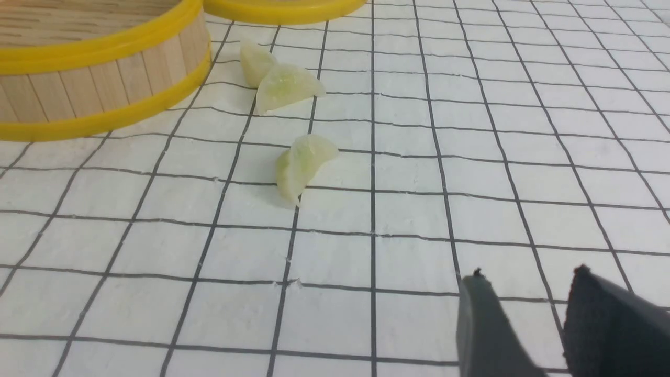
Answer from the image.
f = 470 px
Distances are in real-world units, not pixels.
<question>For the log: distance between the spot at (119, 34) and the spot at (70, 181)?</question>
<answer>4.0 inches</answer>
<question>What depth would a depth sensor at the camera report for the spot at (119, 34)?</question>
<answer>12.5 inches</answer>
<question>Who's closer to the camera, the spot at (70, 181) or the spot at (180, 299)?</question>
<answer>The spot at (180, 299)</answer>
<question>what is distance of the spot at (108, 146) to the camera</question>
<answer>13.2 inches</answer>
